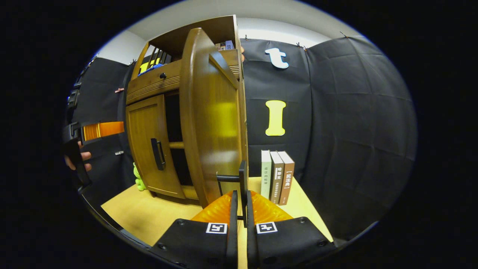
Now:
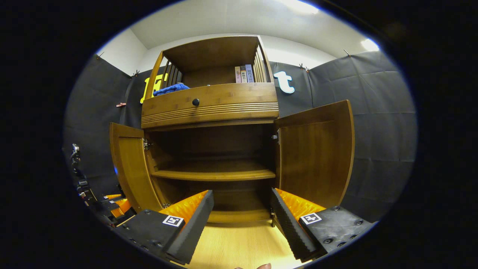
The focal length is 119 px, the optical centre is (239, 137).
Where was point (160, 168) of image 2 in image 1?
hidden
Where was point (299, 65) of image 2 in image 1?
[296, 43]
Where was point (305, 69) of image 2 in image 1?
[303, 48]
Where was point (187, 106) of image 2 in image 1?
[157, 80]
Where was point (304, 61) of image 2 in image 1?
[302, 41]
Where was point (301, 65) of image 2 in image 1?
[298, 43]
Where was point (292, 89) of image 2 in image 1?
[285, 65]
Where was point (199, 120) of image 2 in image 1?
[165, 90]
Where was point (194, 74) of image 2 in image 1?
[182, 55]
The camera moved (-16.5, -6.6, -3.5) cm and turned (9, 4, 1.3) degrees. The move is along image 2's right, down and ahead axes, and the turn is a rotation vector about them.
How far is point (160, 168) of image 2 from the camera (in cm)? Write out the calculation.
Same point in image 1: hidden, so can't triangulate
Depth by eye ≈ 49.3 cm
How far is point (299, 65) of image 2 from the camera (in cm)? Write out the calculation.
Same point in image 1: (296, 43)
Lens distortion: too large to triangulate
Depth by eye ≈ 97.5 cm
